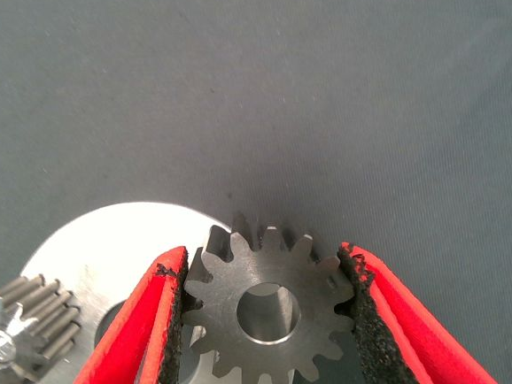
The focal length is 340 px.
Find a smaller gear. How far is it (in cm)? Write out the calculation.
Position in the image: (268, 307)
Endpoints: (185, 283), (348, 330)
Size in pixels = sqrt((348 - 185)^2 + (330 - 283)^2) = 170 px
Actual size: about 4.0 cm
Distance from the camera = focal length * actual size / size in pixels = 340 * 4.0 / 170 = 8.0 cm
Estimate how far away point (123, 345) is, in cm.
6.4
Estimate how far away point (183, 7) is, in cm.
15.8
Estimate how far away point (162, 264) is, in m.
0.081
